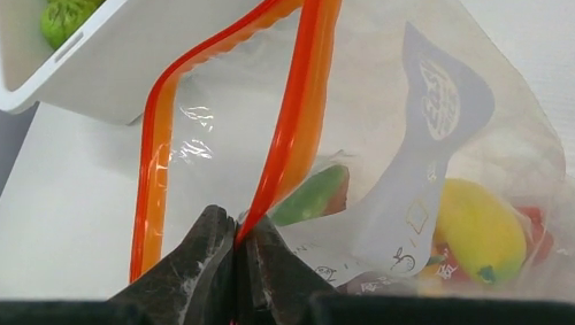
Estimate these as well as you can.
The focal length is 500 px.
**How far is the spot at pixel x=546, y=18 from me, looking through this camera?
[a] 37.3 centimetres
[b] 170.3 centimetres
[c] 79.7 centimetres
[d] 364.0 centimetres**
a

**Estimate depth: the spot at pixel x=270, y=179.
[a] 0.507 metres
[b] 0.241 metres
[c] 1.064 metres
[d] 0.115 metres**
d

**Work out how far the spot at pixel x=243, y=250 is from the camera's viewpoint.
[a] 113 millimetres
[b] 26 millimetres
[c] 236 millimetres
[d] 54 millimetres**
a

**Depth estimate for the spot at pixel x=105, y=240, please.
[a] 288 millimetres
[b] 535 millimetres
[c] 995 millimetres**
b

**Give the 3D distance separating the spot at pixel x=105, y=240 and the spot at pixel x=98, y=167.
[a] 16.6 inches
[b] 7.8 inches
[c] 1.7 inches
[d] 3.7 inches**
d

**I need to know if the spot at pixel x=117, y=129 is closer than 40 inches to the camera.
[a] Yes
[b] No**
a

